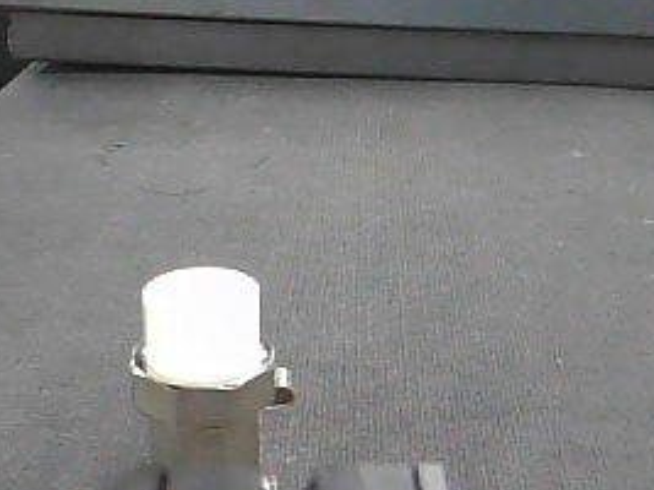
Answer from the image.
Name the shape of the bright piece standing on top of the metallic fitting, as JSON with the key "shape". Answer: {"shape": "cylinder"}
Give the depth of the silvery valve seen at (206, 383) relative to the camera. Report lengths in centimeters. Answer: Approx. 31cm
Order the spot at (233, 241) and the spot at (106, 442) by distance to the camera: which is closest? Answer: The spot at (106, 442)
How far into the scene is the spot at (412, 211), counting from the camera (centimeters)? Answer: Approx. 65cm
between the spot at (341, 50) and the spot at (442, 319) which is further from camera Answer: The spot at (341, 50)
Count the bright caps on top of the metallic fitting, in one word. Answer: One
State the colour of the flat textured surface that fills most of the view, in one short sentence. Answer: The surface is grey.
